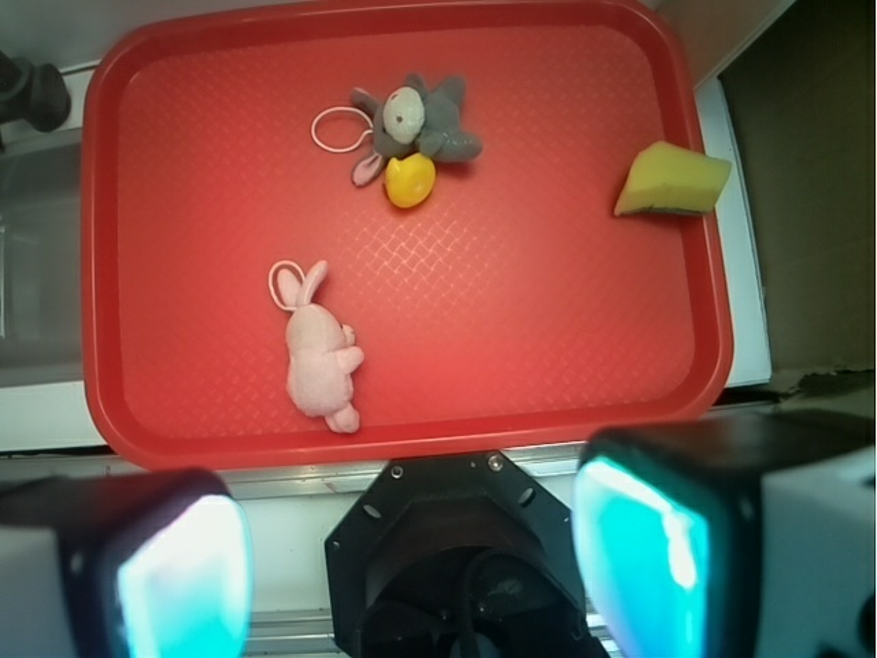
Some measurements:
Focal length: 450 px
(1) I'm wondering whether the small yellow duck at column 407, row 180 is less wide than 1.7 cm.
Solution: No
